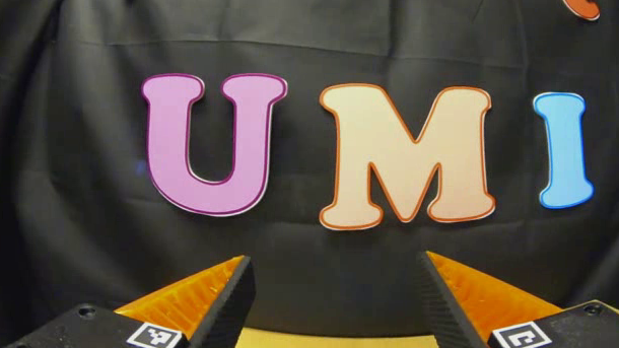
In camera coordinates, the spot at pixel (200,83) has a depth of 60.7 cm.
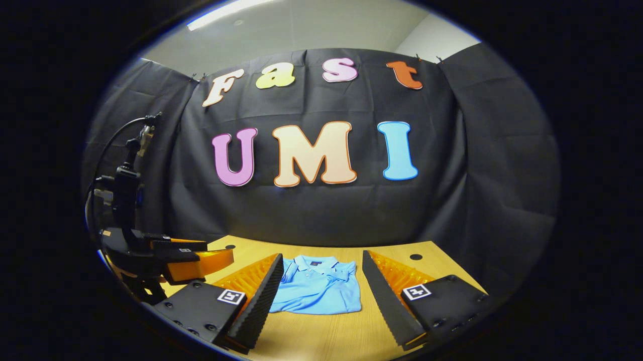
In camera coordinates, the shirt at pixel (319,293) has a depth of 34.8 cm.
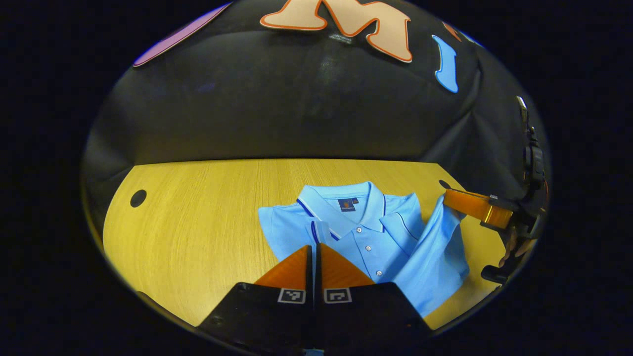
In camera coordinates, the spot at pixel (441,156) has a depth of 52.4 cm.
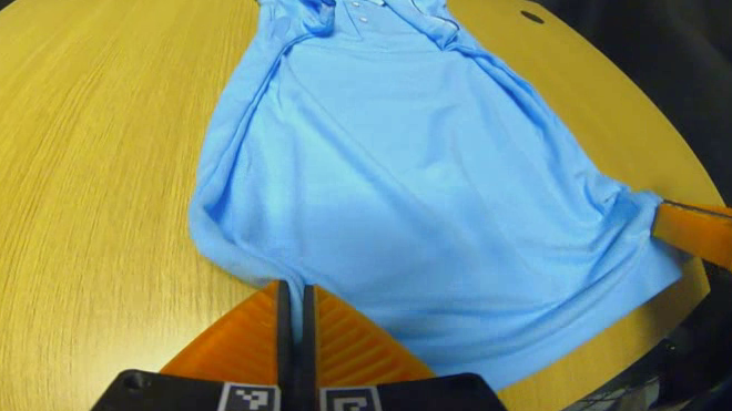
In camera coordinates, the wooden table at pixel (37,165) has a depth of 16.2 cm.
